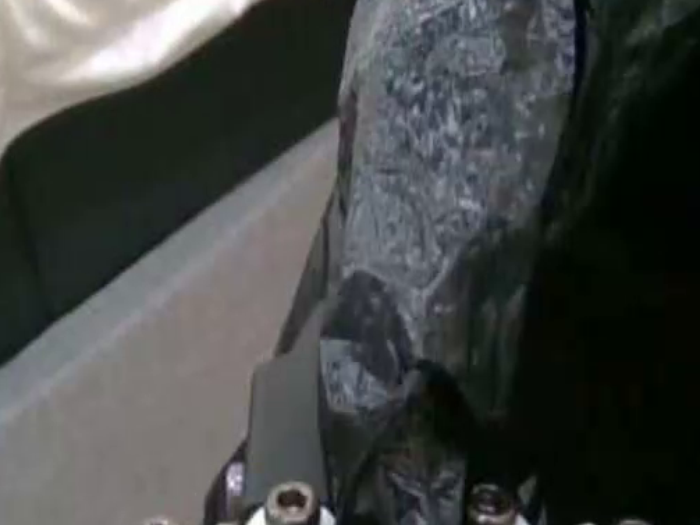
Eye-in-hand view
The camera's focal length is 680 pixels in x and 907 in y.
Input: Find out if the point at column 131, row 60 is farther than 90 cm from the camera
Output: no
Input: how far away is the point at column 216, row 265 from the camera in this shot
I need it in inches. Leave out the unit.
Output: 21.8
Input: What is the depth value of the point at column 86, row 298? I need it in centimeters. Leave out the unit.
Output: 47.9
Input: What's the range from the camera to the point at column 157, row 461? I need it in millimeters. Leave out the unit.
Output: 510
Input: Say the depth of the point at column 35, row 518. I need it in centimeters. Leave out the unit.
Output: 42.6
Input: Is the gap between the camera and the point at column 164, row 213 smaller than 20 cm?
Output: no
